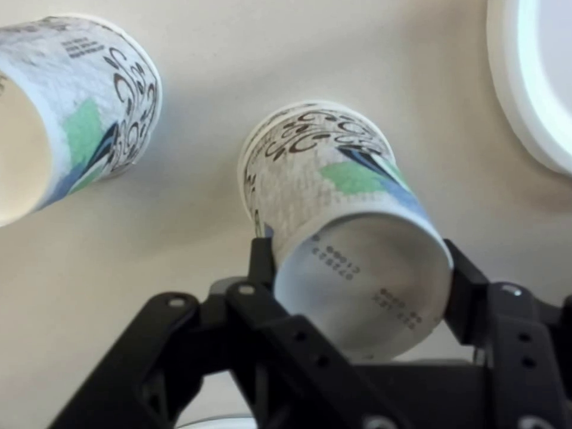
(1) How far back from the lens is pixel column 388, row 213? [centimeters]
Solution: about 13.8 cm
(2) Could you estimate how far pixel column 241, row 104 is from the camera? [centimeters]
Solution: about 24.9 cm
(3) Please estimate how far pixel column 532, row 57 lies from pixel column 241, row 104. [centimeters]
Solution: about 16.2 cm
